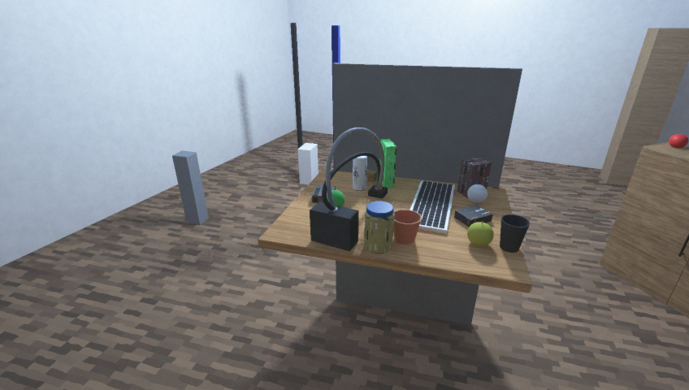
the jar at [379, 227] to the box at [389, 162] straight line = 0.45 m
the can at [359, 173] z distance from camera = 1.34 m
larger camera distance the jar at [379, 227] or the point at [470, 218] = the point at [470, 218]
